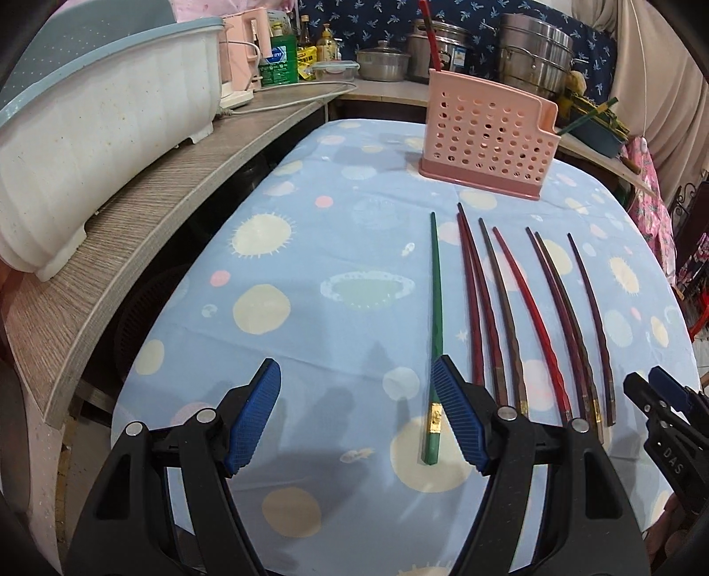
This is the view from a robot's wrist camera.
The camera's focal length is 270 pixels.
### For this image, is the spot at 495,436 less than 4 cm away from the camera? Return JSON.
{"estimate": false}

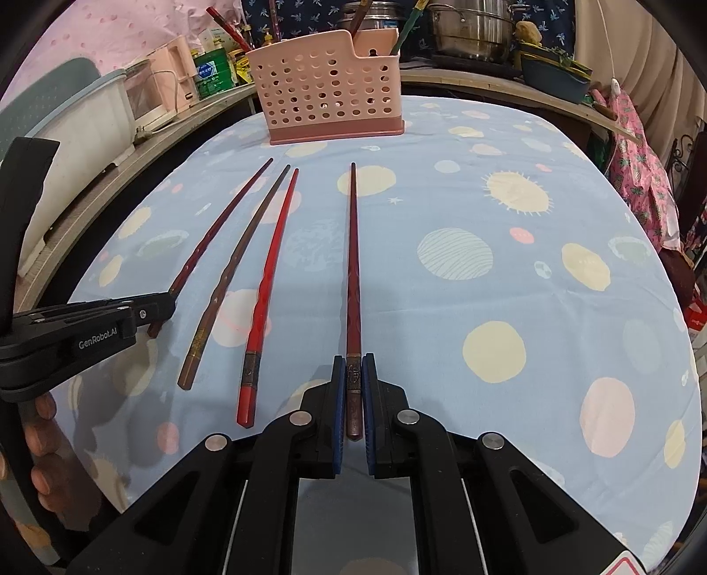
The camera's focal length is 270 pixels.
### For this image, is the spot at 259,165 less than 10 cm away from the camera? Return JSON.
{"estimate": false}

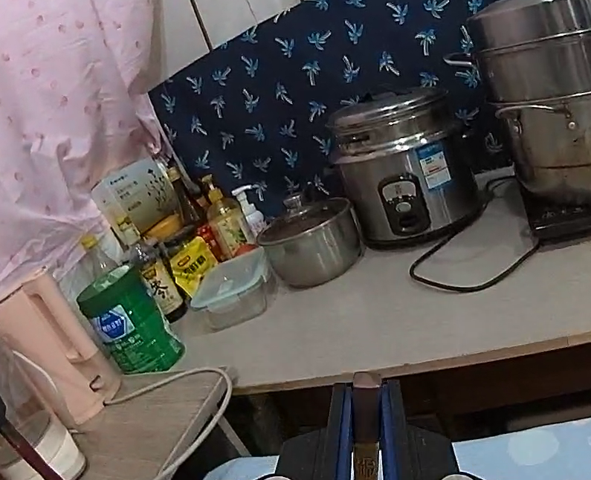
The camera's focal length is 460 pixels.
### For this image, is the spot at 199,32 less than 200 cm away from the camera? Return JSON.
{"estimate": true}

